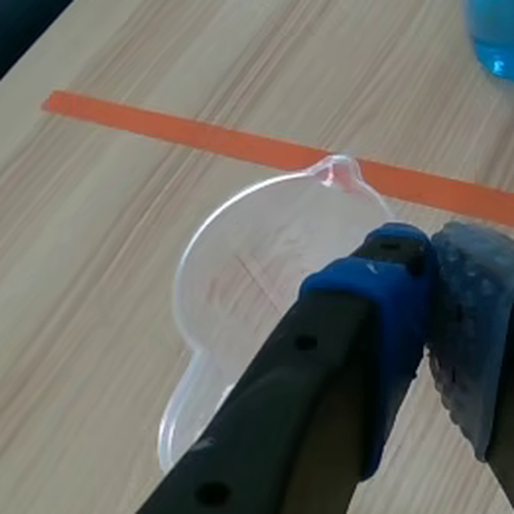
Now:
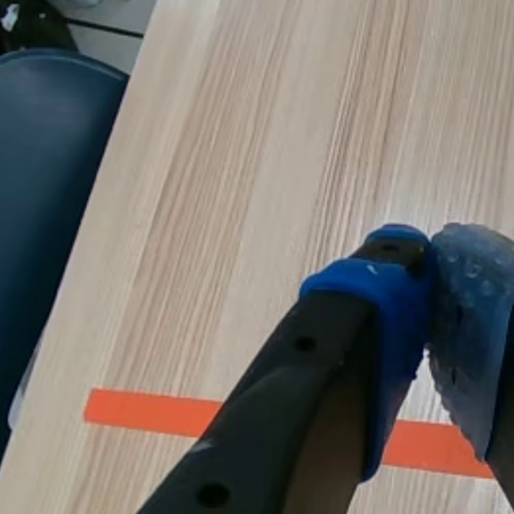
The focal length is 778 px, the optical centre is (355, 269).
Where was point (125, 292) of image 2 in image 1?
[107, 35]
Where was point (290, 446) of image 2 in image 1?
on the gripper
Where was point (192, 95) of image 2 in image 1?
out of view
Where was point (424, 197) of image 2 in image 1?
[353, 20]
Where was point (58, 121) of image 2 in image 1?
out of view
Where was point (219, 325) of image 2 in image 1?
[173, 67]
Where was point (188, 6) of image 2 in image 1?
out of view
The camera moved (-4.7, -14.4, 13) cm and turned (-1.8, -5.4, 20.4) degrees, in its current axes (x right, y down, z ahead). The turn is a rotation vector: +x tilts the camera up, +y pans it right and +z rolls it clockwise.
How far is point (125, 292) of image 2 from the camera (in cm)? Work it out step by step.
Match in image 1: (107, 35)
Lens distortion: small
Without the rotation = (107, 35) rotated by (1.8, 5.4, -20.4) degrees = (115, 103)
Disparity in y = 103 − 292 = -189 px
Pixels from centre = 103 − 269 = -166 px
Depth = (focal length × move down − pixels from centre × move ahead) / disparity = (778 × (-14.4) − (-166) × 13) / (-189) = (-11203.2 − (-2158)) / (-189) = -9045.2 / (-189) = 47.9 cm
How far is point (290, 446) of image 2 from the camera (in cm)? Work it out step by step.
Match in image 1: it moves with the camera, so can't triangulate
Estimated depth ≈ 7.6 cm
